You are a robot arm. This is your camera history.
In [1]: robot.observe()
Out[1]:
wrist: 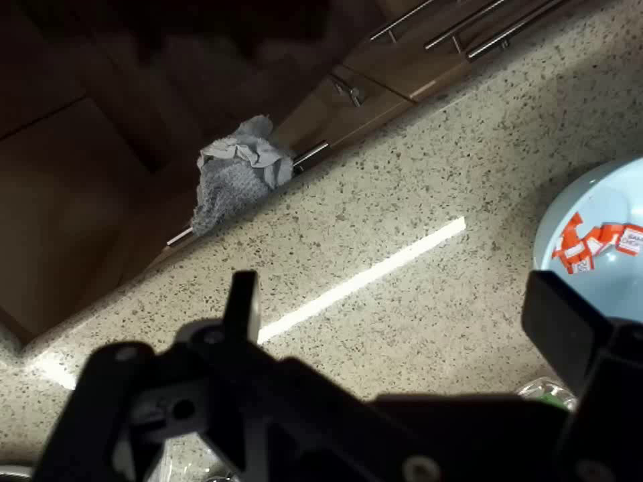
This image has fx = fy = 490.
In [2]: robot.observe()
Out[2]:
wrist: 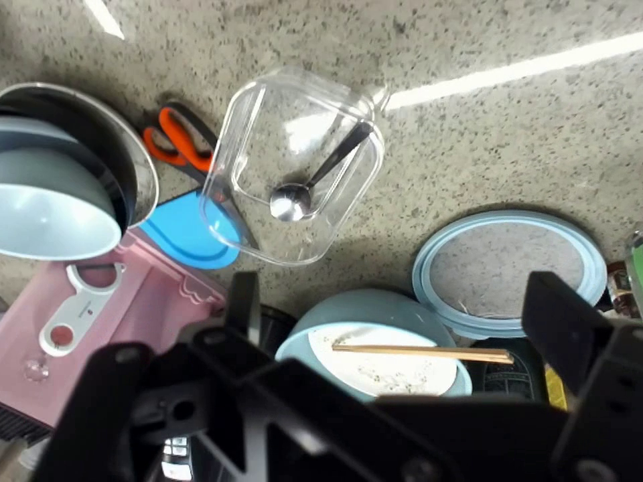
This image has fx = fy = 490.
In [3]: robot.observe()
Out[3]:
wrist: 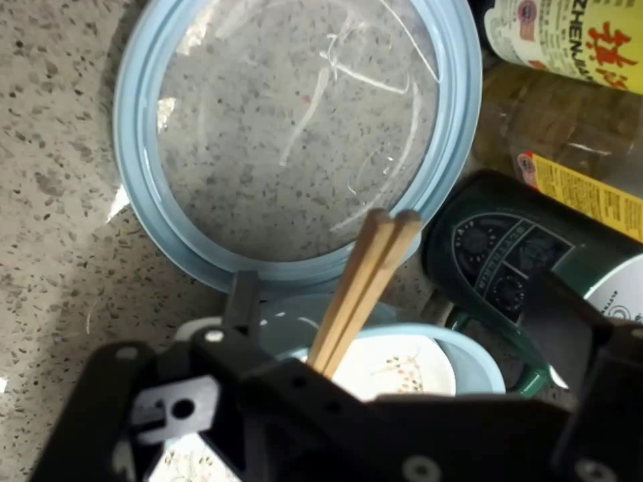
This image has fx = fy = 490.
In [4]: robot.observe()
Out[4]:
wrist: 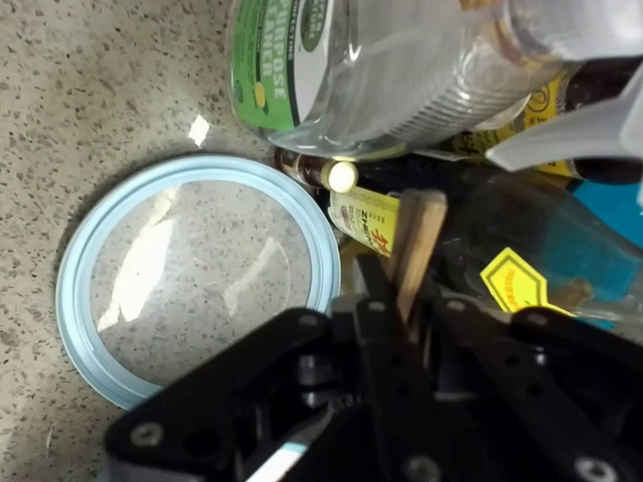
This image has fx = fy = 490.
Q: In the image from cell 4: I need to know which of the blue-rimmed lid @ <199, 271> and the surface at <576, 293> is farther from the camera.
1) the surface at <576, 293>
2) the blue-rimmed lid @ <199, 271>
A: 2
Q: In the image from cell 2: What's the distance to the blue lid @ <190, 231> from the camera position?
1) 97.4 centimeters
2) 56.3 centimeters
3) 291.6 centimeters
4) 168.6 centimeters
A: 2
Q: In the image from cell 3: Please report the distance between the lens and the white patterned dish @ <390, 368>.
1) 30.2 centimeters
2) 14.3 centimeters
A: 1
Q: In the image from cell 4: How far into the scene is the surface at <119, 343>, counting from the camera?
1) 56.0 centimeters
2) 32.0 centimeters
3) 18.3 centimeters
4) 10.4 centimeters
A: 2
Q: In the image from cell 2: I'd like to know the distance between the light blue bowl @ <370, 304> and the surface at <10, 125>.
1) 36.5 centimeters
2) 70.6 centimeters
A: 1
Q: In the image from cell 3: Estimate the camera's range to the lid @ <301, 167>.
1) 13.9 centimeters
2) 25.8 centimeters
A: 2
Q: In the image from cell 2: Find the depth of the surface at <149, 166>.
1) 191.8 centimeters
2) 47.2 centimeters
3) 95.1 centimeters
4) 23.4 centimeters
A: 2
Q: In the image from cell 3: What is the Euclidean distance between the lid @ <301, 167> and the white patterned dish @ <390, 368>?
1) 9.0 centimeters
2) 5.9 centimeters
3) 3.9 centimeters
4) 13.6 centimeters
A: 4
